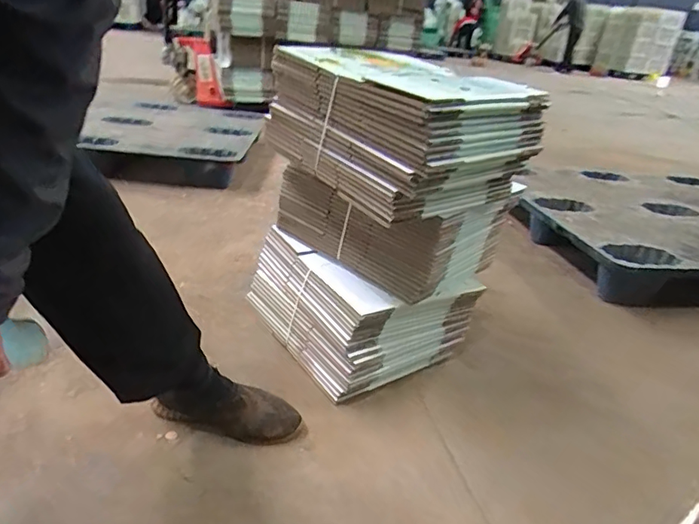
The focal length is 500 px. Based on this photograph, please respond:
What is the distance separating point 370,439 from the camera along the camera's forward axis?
2.974 feet

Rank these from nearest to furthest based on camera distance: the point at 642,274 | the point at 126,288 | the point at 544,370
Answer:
the point at 126,288 → the point at 544,370 → the point at 642,274

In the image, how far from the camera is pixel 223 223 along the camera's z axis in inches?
68.84

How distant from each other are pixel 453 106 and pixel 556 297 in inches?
36.73

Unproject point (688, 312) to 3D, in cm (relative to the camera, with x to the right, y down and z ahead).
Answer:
(100.5, 15.1, 146.8)

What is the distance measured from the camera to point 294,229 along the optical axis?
1.119 meters

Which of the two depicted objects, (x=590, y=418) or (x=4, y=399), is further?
(x=590, y=418)

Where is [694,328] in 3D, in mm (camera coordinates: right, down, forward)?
(982, 190, 1412)

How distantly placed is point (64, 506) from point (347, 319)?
53.3cm

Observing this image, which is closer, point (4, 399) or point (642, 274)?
point (4, 399)

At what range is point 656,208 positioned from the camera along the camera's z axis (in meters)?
1.915

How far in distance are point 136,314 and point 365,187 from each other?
16.18 inches

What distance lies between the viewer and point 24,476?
780 millimetres

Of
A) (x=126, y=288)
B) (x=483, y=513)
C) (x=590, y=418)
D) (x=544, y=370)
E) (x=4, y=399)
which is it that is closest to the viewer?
(x=126, y=288)

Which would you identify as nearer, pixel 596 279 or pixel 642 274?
pixel 642 274

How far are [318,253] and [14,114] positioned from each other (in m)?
0.743

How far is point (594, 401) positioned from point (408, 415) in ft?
1.651

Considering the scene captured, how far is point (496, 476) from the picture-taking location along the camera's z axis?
873mm

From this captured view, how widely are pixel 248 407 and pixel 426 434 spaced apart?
33.4cm

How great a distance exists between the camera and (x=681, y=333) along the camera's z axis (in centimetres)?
138.4

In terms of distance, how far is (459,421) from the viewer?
97.9cm

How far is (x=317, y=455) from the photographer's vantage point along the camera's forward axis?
868mm

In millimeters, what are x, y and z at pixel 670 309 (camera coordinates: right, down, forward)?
(941, 140, 1455)
